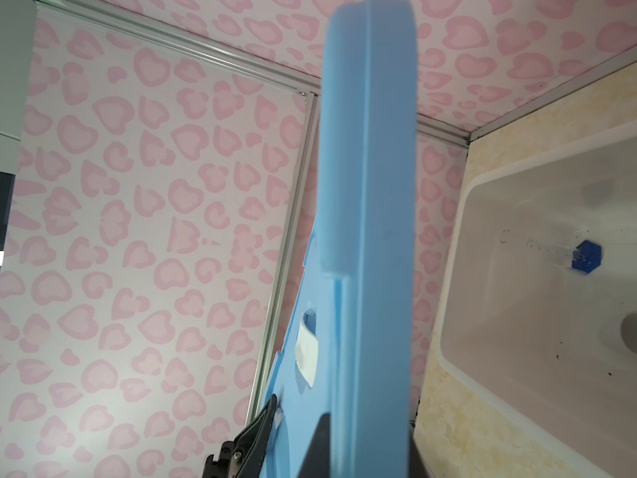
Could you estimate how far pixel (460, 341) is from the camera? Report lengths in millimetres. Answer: 393
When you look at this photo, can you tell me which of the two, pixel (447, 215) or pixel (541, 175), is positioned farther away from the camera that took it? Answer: pixel (447, 215)
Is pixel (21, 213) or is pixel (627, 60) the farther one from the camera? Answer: pixel (21, 213)
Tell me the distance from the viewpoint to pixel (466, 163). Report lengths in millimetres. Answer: 736
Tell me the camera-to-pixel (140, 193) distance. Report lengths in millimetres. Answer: 747
